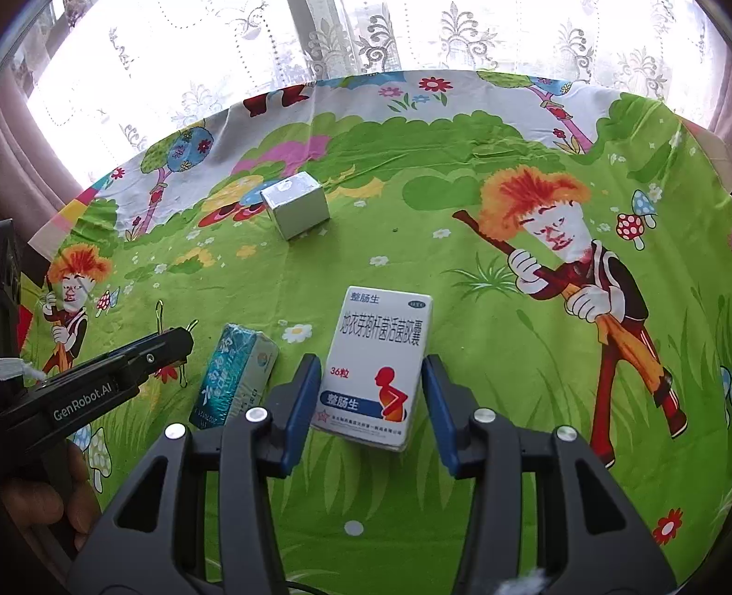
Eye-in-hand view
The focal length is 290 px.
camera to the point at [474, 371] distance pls Relative to the camera, the point at [474, 371] sits at a depth of 14.9 cm.
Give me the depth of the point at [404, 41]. The point at [404, 41] lies at roughly 28.2 cm from the camera.
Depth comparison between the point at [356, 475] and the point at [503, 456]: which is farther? Of the two, the point at [356, 475] and the point at [503, 456], the farther is the point at [356, 475].
